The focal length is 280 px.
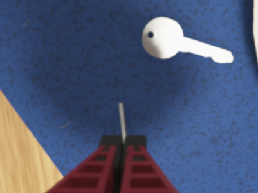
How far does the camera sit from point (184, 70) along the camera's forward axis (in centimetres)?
17.0

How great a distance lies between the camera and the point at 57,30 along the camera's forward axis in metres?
0.167

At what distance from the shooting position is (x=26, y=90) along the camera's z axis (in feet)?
0.593

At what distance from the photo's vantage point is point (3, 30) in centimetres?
17.0

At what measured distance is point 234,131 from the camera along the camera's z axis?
0.180m

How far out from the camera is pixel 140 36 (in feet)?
0.541

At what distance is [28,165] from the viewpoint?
20.0cm

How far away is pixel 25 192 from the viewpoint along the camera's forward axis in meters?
0.207
